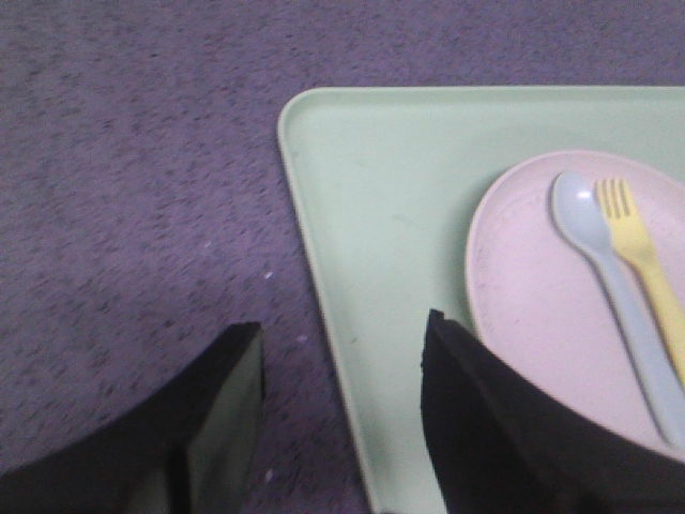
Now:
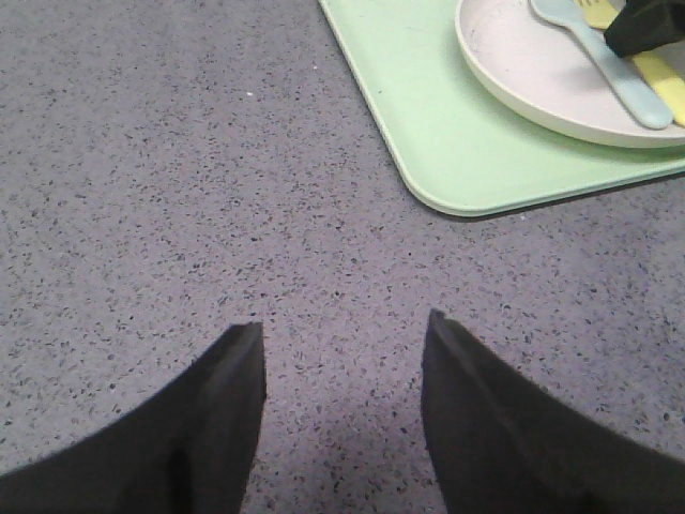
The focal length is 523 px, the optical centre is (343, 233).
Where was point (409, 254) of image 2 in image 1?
out of view
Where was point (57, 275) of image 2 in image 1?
out of view
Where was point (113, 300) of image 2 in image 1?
out of view
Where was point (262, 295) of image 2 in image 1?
out of view
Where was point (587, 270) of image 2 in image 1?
out of view
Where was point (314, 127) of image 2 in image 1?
hidden
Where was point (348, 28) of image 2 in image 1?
[316, 204]
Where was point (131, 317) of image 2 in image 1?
out of view
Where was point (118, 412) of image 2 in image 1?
out of view
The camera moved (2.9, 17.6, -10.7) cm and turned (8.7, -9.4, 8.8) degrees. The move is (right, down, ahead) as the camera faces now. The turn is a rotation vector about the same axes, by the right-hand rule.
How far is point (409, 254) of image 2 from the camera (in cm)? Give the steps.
Match in image 1: out of view, so can't triangulate
Depth by eye ~ 27.0 cm
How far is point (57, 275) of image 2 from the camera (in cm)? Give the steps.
Match in image 1: out of view, so can't triangulate
Depth by eye ~ 25.6 cm
